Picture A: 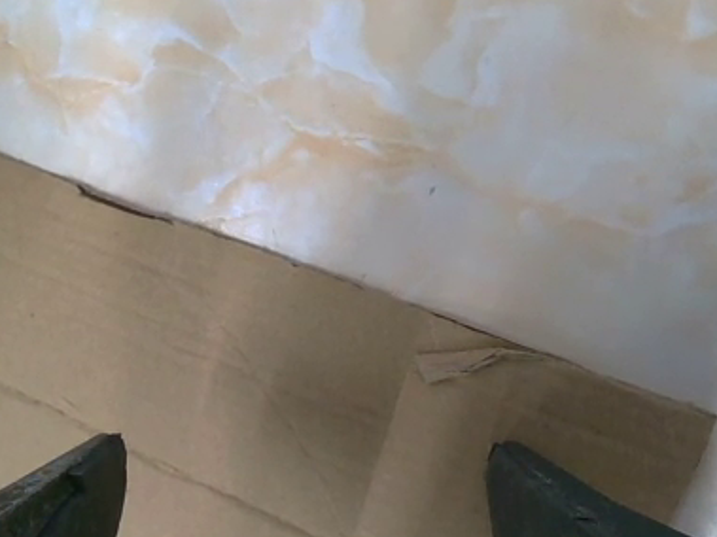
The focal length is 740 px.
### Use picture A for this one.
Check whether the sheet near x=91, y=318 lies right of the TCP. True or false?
false

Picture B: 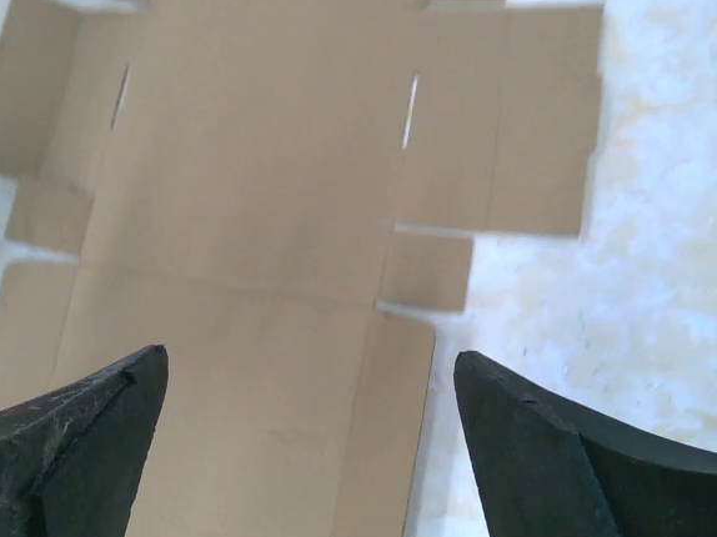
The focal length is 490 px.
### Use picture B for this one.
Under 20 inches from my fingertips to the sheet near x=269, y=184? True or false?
true

